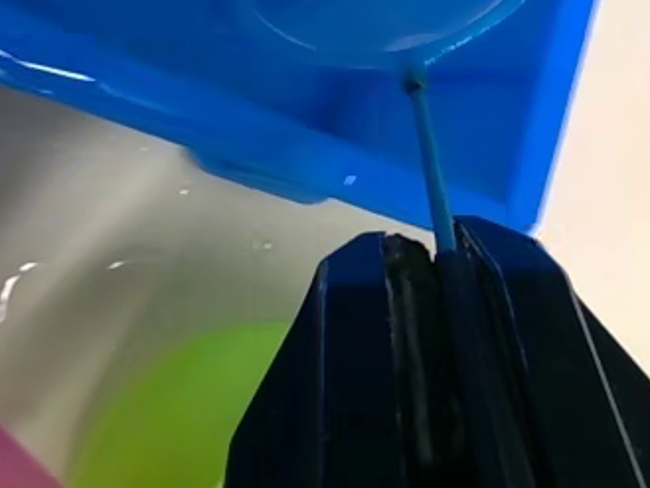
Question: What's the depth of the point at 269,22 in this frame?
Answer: 17 cm

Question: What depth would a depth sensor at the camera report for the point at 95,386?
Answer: 20 cm

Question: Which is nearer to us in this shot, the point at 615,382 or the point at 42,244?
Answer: the point at 615,382

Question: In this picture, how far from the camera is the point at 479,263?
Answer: 8 cm

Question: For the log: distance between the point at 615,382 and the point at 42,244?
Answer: 15 cm

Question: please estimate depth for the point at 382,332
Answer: 7 cm

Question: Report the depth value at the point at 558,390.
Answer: 6 cm

